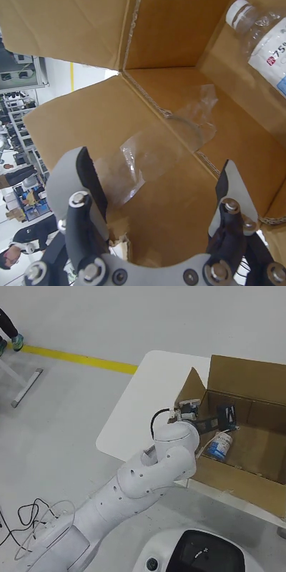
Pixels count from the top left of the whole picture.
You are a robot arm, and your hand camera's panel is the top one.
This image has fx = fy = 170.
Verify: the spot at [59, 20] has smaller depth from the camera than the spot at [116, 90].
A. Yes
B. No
A
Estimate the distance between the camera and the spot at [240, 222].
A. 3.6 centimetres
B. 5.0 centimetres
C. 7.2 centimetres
C
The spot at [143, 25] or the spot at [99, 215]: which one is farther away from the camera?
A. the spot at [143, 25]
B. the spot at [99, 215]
A
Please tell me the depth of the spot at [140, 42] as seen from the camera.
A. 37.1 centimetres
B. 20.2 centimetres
B
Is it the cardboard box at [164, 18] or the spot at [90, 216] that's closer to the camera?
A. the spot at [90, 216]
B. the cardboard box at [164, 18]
A
